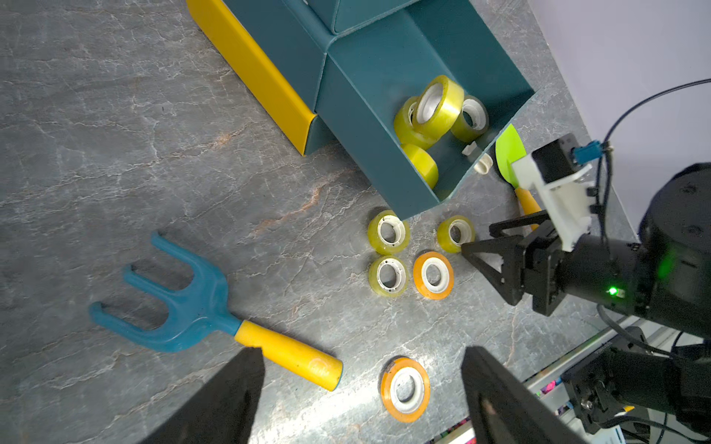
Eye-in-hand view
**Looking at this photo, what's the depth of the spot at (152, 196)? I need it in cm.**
The z-distance from the camera to the spot at (152, 196) is 23.8 cm.

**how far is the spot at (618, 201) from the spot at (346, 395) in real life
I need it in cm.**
Measured in 3D, the distance from the spot at (346, 395) to the spot at (618, 201) is 61.7 cm.

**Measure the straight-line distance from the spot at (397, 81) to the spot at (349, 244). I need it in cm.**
The 3D distance between the spot at (397, 81) and the spot at (349, 244) comes to 17.4 cm.

